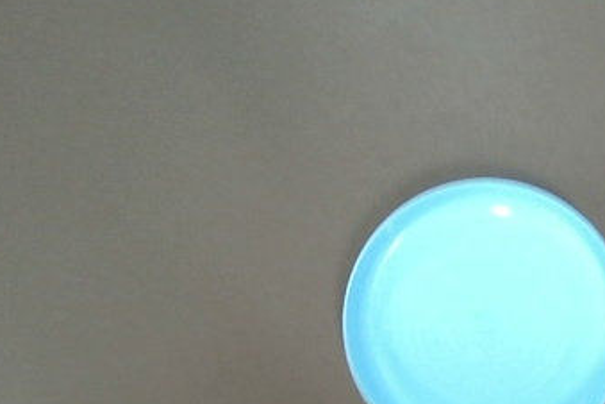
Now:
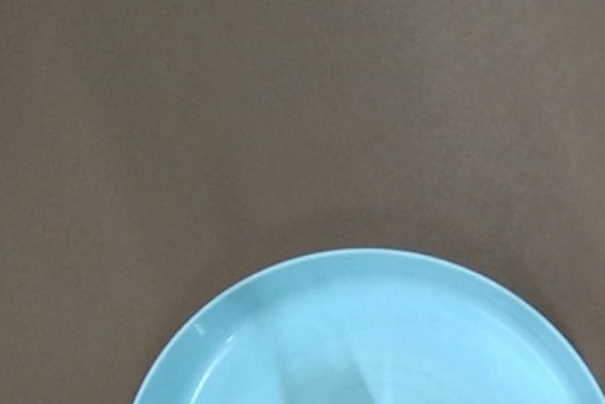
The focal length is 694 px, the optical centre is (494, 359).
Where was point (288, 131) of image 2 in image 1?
[399, 121]
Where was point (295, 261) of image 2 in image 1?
[422, 196]
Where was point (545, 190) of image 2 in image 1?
[552, 131]
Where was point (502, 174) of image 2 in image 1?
[526, 126]
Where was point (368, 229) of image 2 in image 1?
[455, 171]
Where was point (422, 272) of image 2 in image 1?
[492, 190]
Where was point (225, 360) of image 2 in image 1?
[388, 259]
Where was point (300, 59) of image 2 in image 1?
[399, 77]
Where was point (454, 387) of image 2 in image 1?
[518, 252]
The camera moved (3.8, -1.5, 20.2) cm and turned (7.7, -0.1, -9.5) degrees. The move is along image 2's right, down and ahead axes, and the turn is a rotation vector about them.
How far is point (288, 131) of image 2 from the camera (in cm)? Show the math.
Same point in image 1: (399, 121)
Lens distortion: small
With the camera's turn undone = (399, 121) rotated by (-7.7, 0.1, 9.5) degrees = (435, 209)
Disparity in x = 435 - 288 = 147 px
Pixels from centre = 435 - 494 = -59 px
Depth = (focal length * move right - pixels from centre * move ahead) / disparity = (694 * 3.8 - (-59) * 20.2) / 147 = (2637.2 - (-1191.8)) / 147 = 3829 / 147 = 26.0 cm
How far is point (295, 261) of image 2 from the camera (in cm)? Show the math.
Same point in image 1: (422, 196)
Lens distortion: small
With the camera's turn undone = (422, 196) rotated by (-7.7, 0.1, 9.5) degrees = (444, 282)
Disparity in x = 444 - 295 = 149 px
Pixels from centre = 444 - 494 = -50 px
Depth = (focal length * move right - pixels from centre * move ahead) / disparity = (694 * 3.8 - (-50) * 20.2) / 149 = (2637.2 - (-1010)) / 149 = 3647.2 / 149 = 24.5 cm
